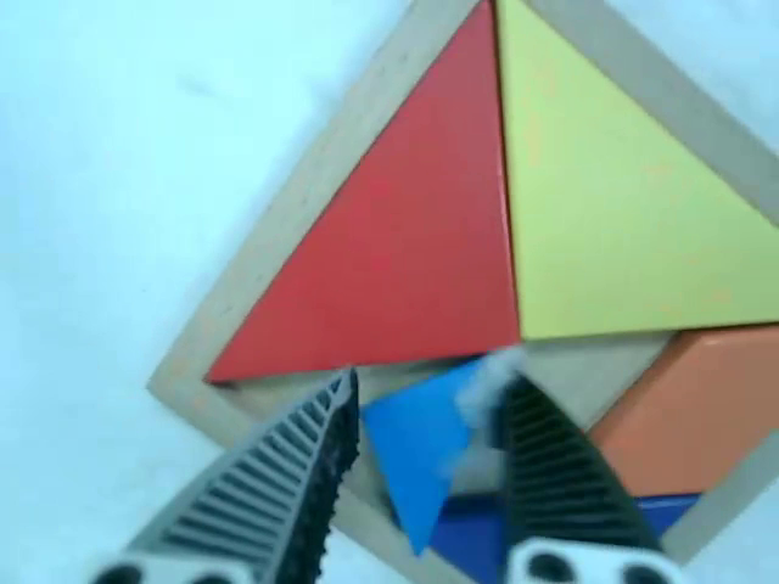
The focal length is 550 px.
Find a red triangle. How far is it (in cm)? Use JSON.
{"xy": [402, 256], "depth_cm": 11.5}
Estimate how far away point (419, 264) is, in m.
0.12
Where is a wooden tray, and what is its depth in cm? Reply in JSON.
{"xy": [310, 201], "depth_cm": 11.4}
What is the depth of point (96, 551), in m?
0.14
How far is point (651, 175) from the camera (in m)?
0.11
